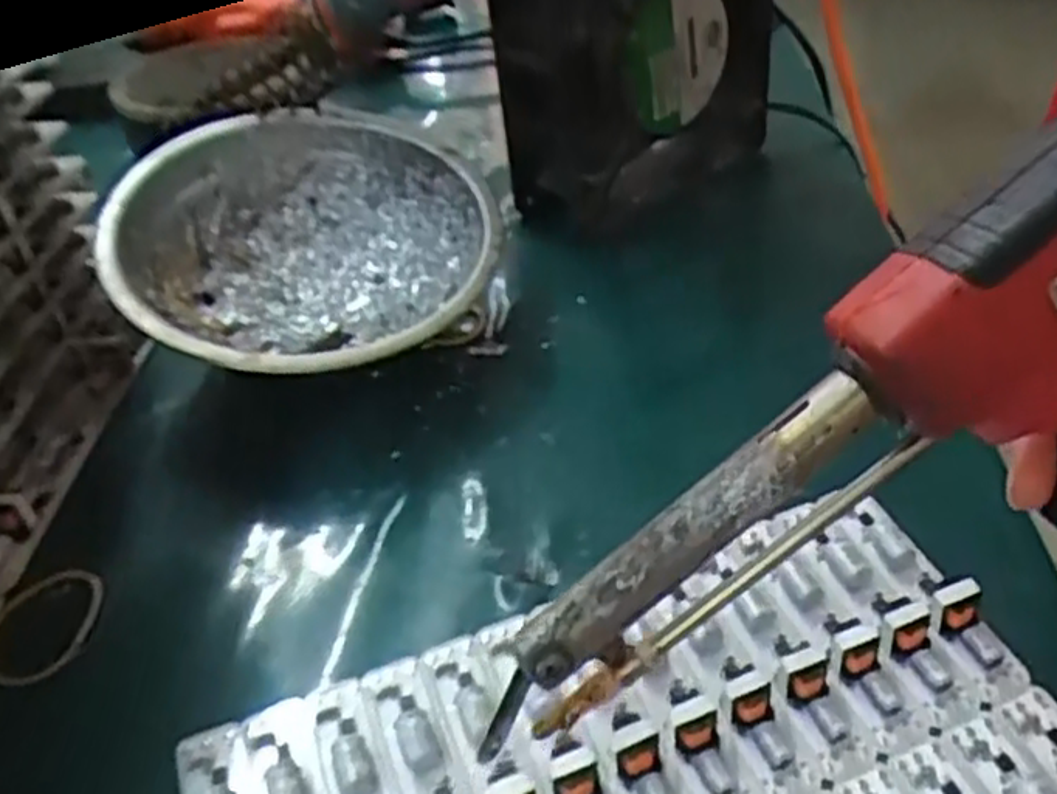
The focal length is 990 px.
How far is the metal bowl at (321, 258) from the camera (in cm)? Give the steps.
Edge pixels: (92, 250), (502, 232)
Physical size ≈ 14.7 cm
Apparent size = √((502 − 92)² + (250 − 232)²) = 410 px
Distance = focal length × physical size ÷ apparent size = 990 × 14.7 ÷ 410 = 35.5 cm
